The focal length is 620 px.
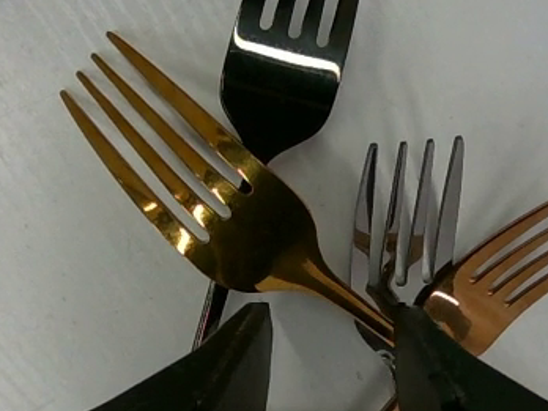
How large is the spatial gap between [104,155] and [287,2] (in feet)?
0.176

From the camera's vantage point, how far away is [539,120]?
0.487ft

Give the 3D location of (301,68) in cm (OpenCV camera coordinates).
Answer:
(0.6, -2.8, 13.0)

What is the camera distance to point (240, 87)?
13.0 centimetres

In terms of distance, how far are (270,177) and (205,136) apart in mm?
17

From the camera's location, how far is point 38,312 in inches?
6.31

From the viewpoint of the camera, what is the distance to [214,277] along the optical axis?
0.137 metres

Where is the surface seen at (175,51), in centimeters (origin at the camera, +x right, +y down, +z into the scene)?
(-2.2, -3.5, 14.4)

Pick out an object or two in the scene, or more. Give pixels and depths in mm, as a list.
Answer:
- gold fork (259, 229): 136 mm
- black fork (290, 35): 134 mm
- coppery fork (525, 262): 157 mm
- silver fork (449, 211): 152 mm

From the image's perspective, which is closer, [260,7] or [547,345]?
[260,7]

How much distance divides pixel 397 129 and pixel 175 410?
9.1cm

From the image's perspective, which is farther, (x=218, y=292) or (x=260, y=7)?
(x=218, y=292)

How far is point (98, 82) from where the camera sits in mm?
146

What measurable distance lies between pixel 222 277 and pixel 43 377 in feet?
0.209

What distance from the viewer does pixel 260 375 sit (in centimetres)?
13.1

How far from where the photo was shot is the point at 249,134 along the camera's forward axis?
133 millimetres

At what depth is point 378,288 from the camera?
6.12 inches

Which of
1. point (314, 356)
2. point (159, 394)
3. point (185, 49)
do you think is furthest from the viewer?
point (314, 356)
